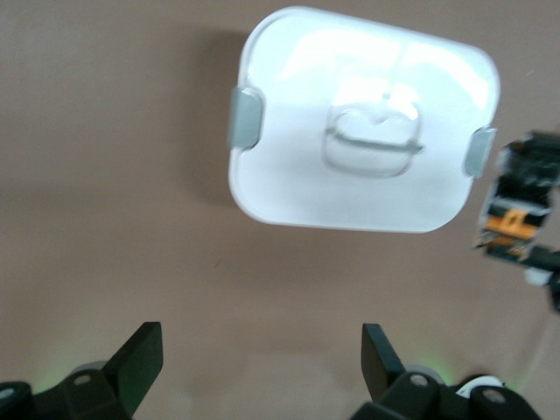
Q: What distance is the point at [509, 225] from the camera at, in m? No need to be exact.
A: Close to 0.17 m.
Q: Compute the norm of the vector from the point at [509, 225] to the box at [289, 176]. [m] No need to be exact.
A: About 0.26 m, straight-line.
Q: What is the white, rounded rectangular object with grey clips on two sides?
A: It looks like a lidded storage container.
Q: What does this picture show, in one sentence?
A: It shows a white lidded container on a brownish surface, with black gripper fingers at the bottom and a black and orange device at the right.
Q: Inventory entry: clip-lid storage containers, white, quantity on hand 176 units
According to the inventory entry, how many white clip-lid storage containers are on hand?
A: There are 176 units on hand.
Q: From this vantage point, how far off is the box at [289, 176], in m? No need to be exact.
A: Depth: 0.40 m.
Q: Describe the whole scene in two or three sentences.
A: A white, rounded rectangular container with a lid and grey side clips sits on a plain brownish surface. Two black gripper fingers reach in from the bottom edge of the view. At the right edge there is a blurry black device with an orange part.
